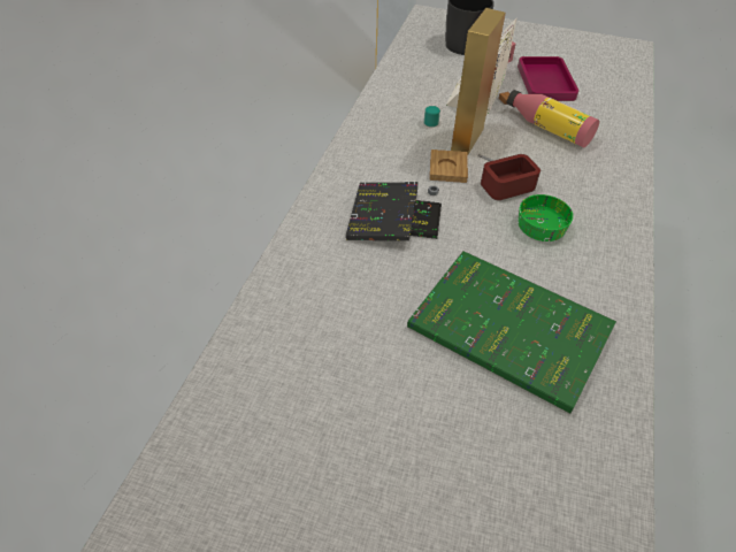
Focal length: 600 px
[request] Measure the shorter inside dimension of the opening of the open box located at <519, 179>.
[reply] 1.6 inches
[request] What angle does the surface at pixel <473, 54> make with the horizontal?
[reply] 90°
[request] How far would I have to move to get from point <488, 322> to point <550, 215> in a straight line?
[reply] 10.0 inches
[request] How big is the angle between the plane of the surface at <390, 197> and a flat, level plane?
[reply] 9°
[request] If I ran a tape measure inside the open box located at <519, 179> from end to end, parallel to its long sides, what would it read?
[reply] 2.7 inches
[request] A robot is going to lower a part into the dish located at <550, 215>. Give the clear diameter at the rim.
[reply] 3.1 inches
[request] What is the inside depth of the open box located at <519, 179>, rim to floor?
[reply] 1.1 inches
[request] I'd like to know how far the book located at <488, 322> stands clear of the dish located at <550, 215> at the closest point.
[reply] 3.7 inches
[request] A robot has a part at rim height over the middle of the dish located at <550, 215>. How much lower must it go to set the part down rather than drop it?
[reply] 0.8 inches
